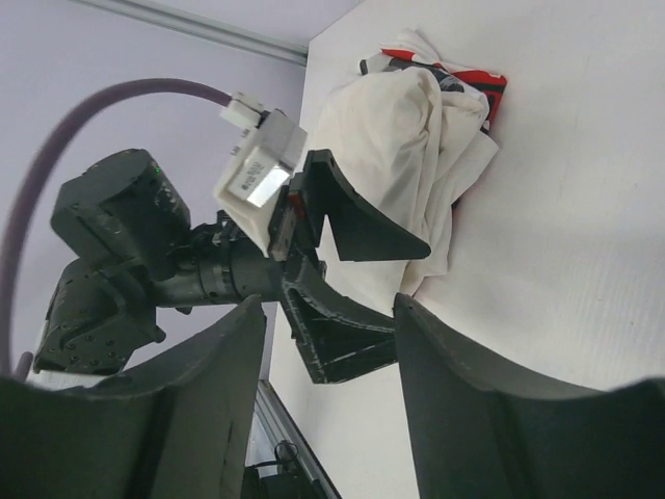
Prompt: How far is the point at column 32, row 319 located from the small white tag located at column 255, row 172?
Response: 735 millimetres.

Prompt: Camera-wise, the small white tag located at column 255, row 172 or the point at column 215, row 360, which is closer?
Response: The point at column 215, row 360.

Prompt: What is the depth value of the point at column 372, row 394?
Response: 506 millimetres.

Prompt: Between the point at column 599, row 294 and the point at column 210, row 370, which is further from where the shot was taken?
Response: The point at column 599, row 294.

Prompt: Work out how far the point at column 213, row 254 is from the point at column 210, row 370.
Response: 202 millimetres.

Prompt: Compute the depth of the point at column 213, row 254 in camera coordinates.
Response: 276 millimetres.

